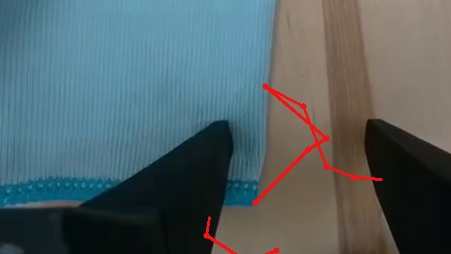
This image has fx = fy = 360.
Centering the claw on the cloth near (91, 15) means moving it 5.7 centimeters to the left and 3.6 centimeters up.
